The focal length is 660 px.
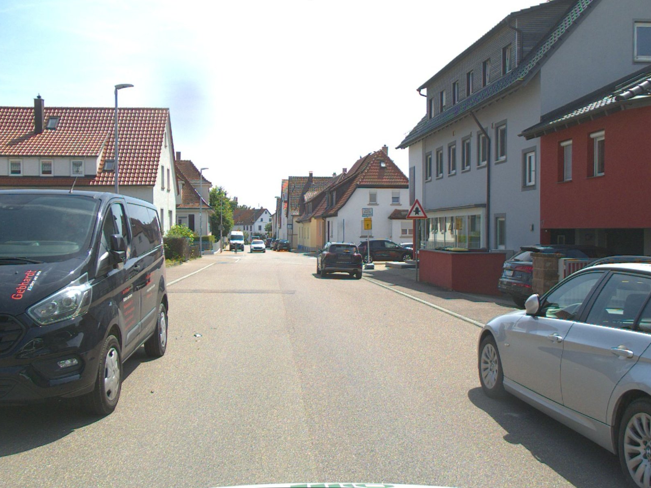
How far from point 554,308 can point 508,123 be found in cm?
1921

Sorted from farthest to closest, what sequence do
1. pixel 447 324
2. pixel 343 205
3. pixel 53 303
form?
pixel 343 205 → pixel 447 324 → pixel 53 303

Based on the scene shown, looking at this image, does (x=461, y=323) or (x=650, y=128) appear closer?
(x=461, y=323)

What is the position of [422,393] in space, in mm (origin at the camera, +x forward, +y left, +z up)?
(6845, -1010, -1472)

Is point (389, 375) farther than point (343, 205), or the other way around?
point (343, 205)

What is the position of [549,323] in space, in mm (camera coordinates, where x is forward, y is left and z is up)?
(5566, -1882, -637)

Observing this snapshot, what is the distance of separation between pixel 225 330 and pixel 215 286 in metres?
10.8

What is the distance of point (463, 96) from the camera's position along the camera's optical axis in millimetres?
29260

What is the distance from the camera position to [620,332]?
4.53 meters

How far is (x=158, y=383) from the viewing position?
696cm

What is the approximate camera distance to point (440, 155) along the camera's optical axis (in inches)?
1274

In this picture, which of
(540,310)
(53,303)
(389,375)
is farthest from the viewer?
(389,375)

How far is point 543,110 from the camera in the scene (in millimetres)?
21061

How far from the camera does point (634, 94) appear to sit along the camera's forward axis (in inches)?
625

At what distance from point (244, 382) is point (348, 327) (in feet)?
16.6

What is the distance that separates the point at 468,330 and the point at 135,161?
32000 millimetres

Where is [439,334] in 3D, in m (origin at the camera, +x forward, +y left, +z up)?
(11.52, -1.98, -1.50)

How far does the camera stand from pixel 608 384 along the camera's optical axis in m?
4.53

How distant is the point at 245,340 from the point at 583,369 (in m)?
6.28

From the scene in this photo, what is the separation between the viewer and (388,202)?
60231 mm

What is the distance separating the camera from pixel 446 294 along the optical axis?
1989 cm

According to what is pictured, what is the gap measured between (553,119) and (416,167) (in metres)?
15.6

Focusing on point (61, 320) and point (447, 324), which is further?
point (447, 324)
